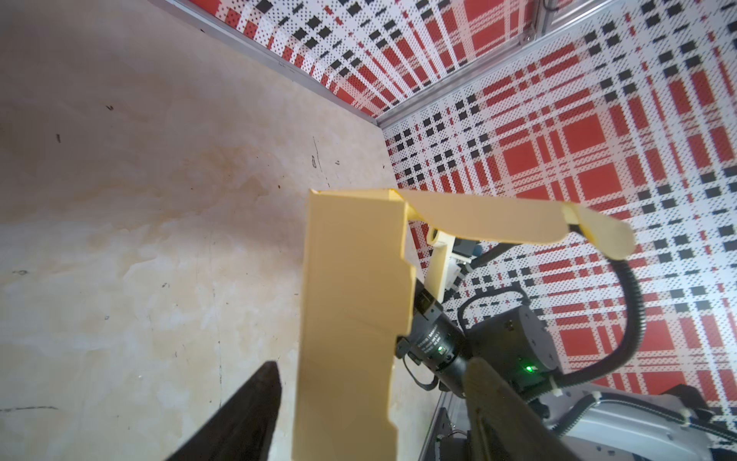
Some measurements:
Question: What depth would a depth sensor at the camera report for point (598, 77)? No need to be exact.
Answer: 24 inches

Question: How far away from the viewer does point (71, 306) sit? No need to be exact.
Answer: 7 inches

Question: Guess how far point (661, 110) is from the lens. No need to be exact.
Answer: 22 inches

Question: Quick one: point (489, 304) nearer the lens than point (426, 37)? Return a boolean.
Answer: False

